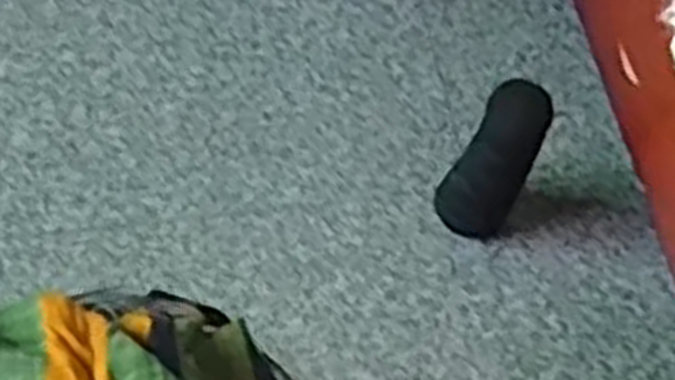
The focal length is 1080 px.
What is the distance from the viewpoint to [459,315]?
3.099 feet

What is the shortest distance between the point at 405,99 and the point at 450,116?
0.046 m

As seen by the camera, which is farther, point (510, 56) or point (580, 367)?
point (510, 56)

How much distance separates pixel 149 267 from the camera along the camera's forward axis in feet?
3.013

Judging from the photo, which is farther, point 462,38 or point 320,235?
point 462,38

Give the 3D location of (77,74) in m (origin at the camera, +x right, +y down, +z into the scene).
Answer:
(-0.243, -0.108, 0.988)

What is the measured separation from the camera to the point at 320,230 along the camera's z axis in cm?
96.0

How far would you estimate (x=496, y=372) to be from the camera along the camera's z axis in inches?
36.46

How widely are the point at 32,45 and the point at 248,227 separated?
274 mm

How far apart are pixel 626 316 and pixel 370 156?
0.264 metres

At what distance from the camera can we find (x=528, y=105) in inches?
32.37

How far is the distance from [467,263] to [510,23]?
0.902ft

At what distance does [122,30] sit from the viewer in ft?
3.344

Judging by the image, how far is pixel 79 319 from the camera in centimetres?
42.4

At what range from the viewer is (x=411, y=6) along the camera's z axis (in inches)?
43.12

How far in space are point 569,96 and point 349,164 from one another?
23.9cm

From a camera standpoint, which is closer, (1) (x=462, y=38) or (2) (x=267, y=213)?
(2) (x=267, y=213)

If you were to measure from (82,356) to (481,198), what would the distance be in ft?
1.790

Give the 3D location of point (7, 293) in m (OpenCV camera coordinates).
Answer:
(-0.276, 0.087, 0.887)

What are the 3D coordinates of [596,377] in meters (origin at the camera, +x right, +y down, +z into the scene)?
(0.218, 0.158, 0.937)

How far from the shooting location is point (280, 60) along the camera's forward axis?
3.396 ft
